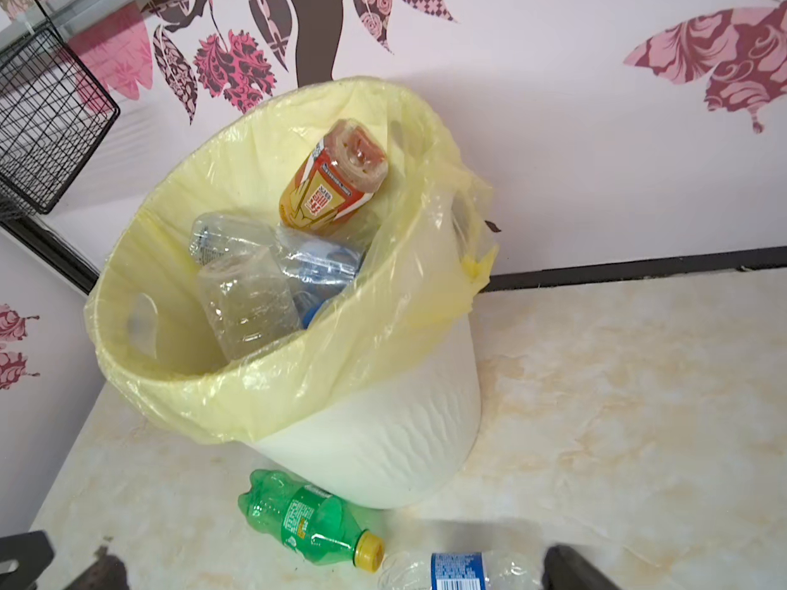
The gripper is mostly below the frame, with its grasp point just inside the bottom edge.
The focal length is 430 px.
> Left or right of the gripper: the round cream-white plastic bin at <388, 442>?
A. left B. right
B.
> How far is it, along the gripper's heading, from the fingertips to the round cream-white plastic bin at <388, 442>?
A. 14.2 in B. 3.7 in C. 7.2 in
C.
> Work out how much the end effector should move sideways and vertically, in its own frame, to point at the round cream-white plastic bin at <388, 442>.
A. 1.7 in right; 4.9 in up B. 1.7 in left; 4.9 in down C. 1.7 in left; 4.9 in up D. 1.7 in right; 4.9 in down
D.
